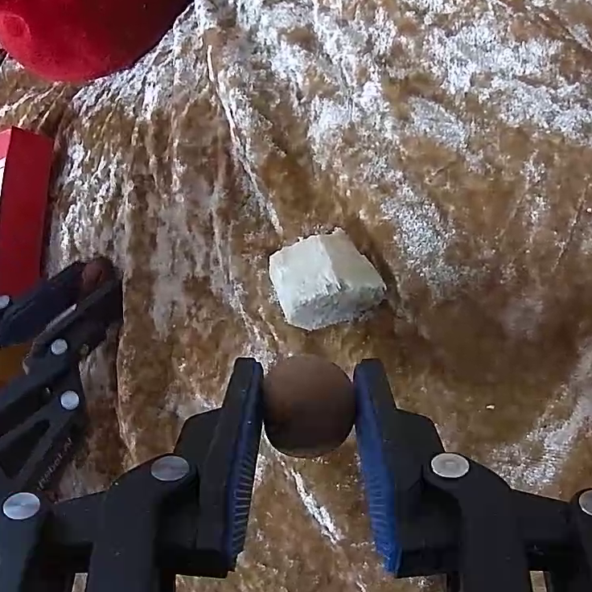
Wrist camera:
Picture-wise, is the round brown fruit at [306, 391] up or down from the pale whitish block at [324, 282]?
Answer:
down
Is the pale whitish block at [324, 282] wider than what fits between fingers that open to 10 mm?
Answer:
yes
